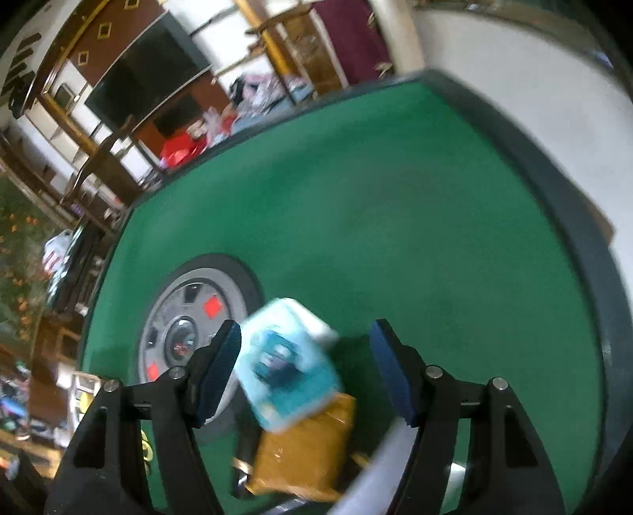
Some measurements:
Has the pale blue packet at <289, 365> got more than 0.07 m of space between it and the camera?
yes

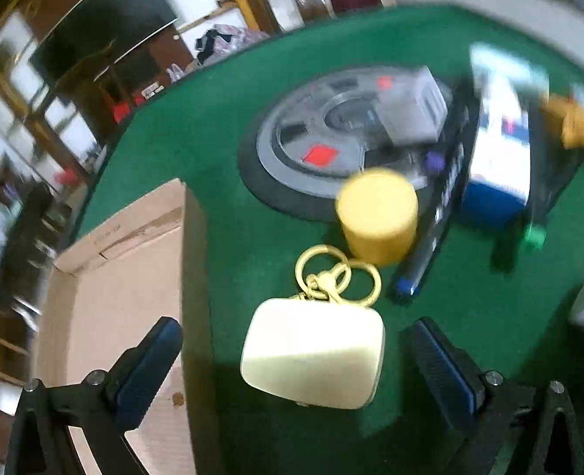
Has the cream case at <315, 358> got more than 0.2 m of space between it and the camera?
no

